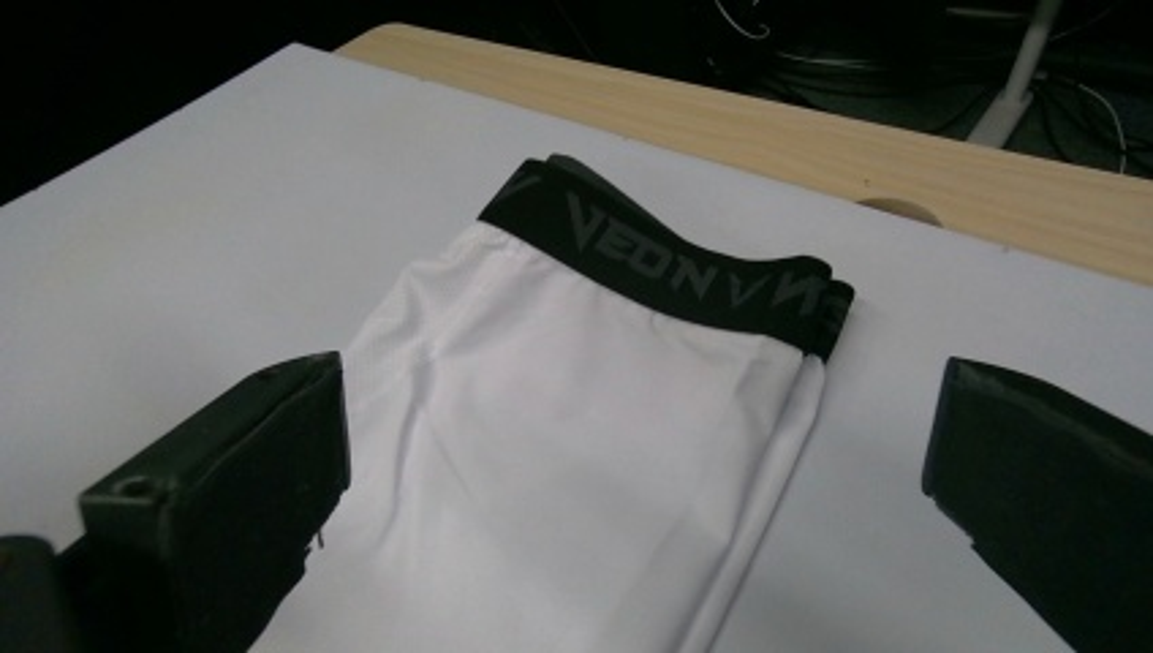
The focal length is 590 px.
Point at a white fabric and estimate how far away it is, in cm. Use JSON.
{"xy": [577, 428], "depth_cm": 22.4}
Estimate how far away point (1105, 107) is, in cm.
125.7
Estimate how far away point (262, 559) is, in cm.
6.5
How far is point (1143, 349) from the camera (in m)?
0.201
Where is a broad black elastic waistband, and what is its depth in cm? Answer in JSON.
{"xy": [779, 297], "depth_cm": 21.1}
